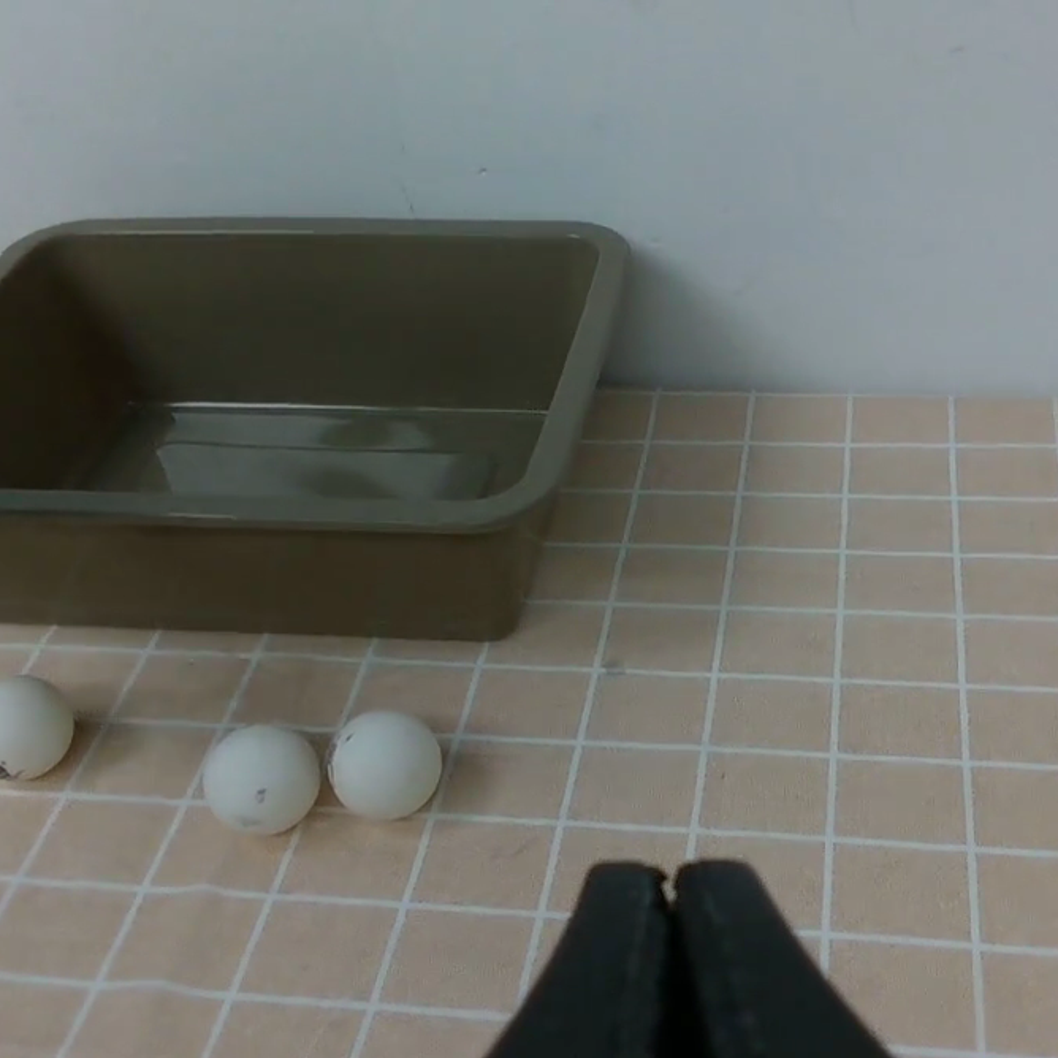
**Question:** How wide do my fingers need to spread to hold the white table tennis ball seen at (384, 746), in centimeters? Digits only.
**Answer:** 3.9

